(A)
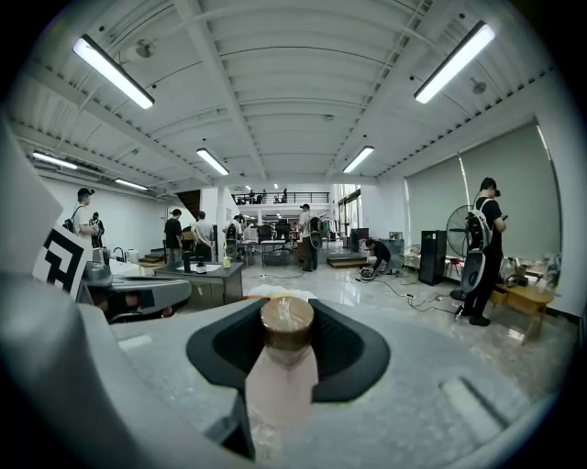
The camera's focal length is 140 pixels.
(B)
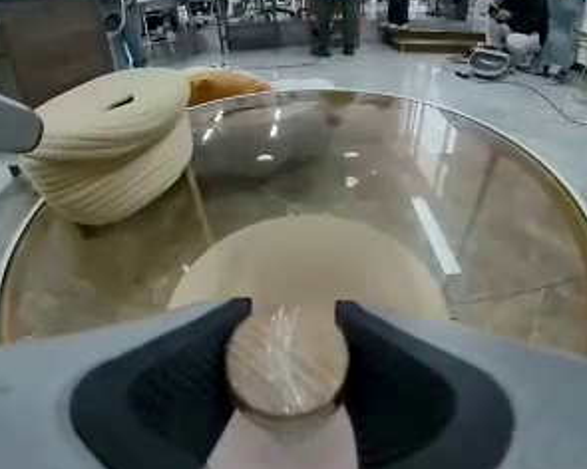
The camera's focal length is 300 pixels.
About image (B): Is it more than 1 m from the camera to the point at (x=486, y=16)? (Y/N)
Y
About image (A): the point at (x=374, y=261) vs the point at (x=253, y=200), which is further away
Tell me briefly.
The point at (x=253, y=200) is farther.
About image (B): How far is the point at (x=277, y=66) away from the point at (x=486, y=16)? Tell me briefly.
Approximately 2.68 m.
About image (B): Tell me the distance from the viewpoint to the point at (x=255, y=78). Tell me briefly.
Its depth is about 0.77 m.
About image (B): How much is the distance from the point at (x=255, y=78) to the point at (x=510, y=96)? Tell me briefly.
The distance is about 1.86 m.
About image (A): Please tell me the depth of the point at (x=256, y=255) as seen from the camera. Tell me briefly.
Estimated at 4.49 m.
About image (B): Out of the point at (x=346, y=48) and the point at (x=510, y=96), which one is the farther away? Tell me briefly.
The point at (x=346, y=48) is deeper.
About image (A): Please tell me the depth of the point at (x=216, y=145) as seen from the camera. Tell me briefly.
About 2.31 m.
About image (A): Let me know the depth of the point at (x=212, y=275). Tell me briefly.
1.01 m or so.
